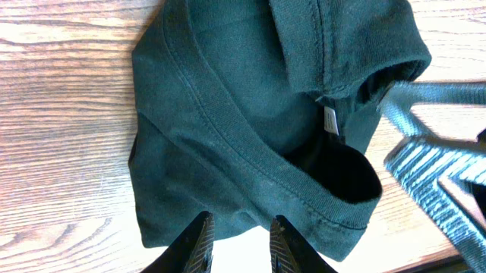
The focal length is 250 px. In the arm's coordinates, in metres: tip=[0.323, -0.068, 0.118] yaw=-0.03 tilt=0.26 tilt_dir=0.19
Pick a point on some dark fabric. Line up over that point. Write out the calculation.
Dark fabric: pixel (237, 158)
Where the gripper would land: (214, 148)
Gap right in the image ≈ 0.014 m
Gap up in the image ≈ -0.005 m
Image right, in the arm's axes = (cos(yaw), sin(yaw)) = (cos(-0.03), sin(-0.03)) = (1.000, -0.030)
Image up, in the arm's axes = (-sin(yaw), cos(yaw)) = (0.030, 1.000)
Move = gap right × image right + gap up × image up = 0.014 × (1.000, -0.030) + (-0.005) × (0.030, 1.000) = (0.014, -0.005) m
New position = tip + move = (0.323, -0.068) + (0.014, -0.005) = (0.337, -0.073) m
Distance to move = √(0.014² + (-0.005)²) = 0.015 m
Lined up before the move (within 0.02 m)? 0.015 < 0.02, so yes
